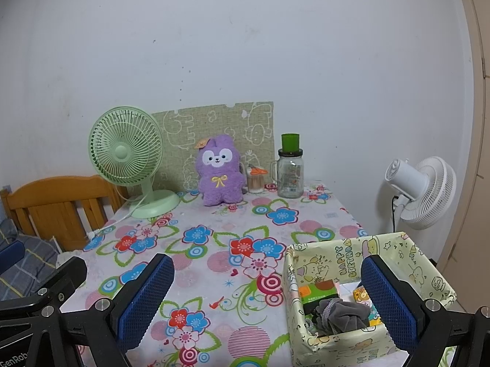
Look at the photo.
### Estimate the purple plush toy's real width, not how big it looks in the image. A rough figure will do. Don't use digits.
Twelve centimetres.

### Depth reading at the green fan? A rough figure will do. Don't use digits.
Forty-six centimetres.

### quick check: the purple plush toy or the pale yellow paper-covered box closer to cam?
The pale yellow paper-covered box.

